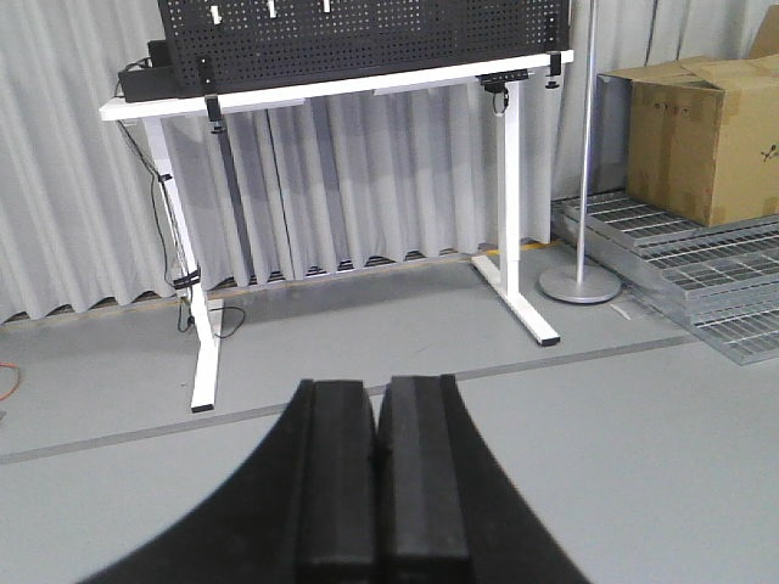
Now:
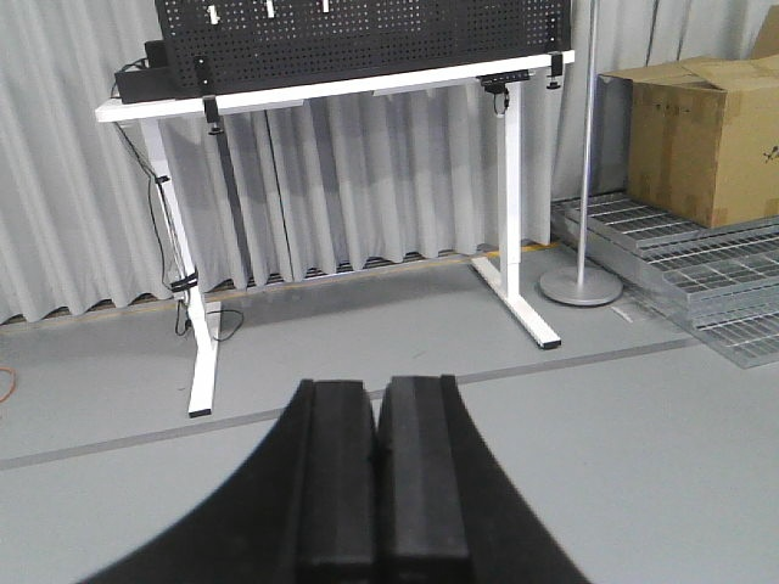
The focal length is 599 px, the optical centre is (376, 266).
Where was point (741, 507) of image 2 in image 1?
[737, 501]
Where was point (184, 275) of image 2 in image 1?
[186, 272]
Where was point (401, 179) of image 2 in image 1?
[401, 177]
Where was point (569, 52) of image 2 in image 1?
[567, 52]
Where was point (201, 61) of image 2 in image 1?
[203, 60]
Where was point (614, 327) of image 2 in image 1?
[612, 325]
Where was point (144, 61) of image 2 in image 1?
[147, 60]
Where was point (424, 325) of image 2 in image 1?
[424, 322]
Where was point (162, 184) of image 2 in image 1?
[165, 182]
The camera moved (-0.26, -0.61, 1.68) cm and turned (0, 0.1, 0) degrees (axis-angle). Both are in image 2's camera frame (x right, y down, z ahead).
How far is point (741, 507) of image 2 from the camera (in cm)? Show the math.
In image 1: (737, 501)
Lens distortion: small
Corrected for the turn = (737, 501) rotated by (0, -0.1, 0) degrees = (736, 501)
Shift in y = 501 - 507 = -6 px, too small to triangulate
Depth ≈ 121.1 cm
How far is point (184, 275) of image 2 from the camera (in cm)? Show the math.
In image 1: (186, 272)
Lens distortion: small
Corrected for the turn = (186, 272) rotated by (0, -0.1, 0) degrees = (185, 272)
Shift in y = 272 - 275 = -3 px, too small to triangulate
Depth ≈ 180.4 cm
